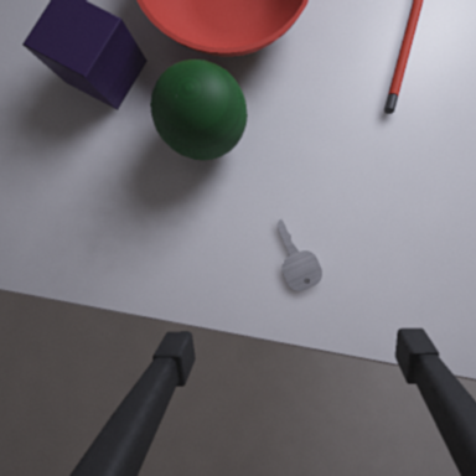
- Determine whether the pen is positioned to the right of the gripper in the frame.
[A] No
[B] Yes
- [B]
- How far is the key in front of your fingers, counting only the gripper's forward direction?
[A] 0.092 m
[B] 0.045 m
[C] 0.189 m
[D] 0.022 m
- [A]
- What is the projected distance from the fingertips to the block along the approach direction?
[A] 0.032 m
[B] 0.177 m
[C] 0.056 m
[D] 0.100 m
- [D]
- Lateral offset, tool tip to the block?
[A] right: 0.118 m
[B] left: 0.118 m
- [B]
